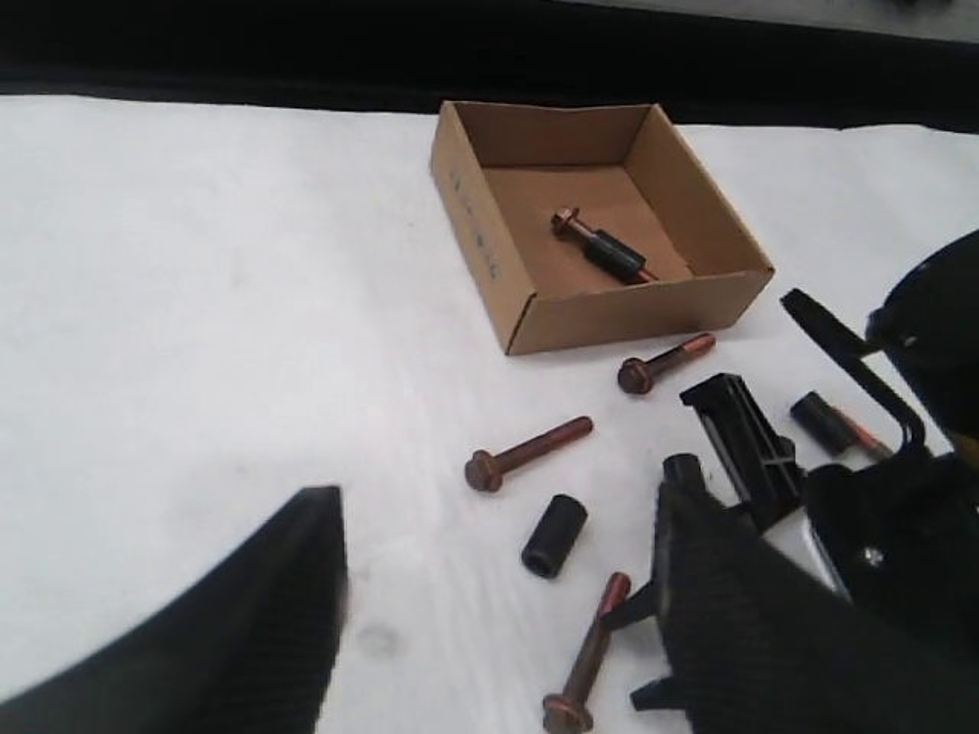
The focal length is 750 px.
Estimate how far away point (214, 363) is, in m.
0.36
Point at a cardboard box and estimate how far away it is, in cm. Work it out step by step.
Pixel: (627, 314)
Endpoints: (454, 232), (724, 196)
Size in pixels = √((724 - 454)² + (232 - 196)²) = 272 px
Physical size ≈ 16.0 cm
Distance = focal length · physical size / size in pixels = 750 · 16.0 / 272 = 44.1 cm
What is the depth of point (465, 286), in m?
0.43
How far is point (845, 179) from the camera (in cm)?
59.7
